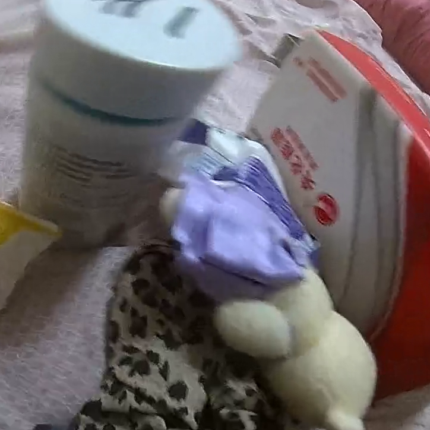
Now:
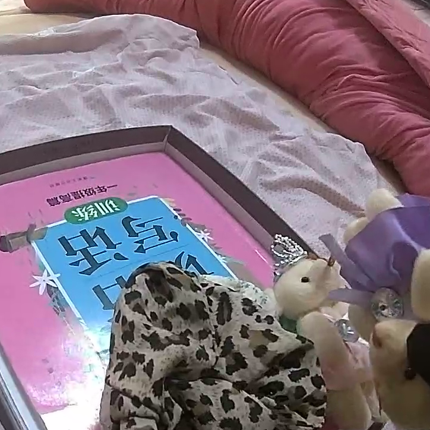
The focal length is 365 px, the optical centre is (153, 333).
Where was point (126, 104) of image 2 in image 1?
hidden
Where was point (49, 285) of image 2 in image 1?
hidden
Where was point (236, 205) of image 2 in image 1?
out of view
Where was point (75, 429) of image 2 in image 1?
hidden
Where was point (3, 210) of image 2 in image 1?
hidden
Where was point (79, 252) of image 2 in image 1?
hidden
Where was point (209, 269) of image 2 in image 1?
out of view
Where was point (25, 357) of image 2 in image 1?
hidden
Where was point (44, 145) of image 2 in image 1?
hidden
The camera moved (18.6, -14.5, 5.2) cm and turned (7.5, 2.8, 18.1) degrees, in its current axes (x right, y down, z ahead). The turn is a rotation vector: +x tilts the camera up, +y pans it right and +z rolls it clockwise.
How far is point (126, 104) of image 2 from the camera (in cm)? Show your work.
Same point in image 1: hidden, so can't triangulate
Depth ≈ 36.4 cm
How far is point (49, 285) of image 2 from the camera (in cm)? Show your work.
Same point in image 1: hidden, so can't triangulate
Depth ≈ 22.2 cm
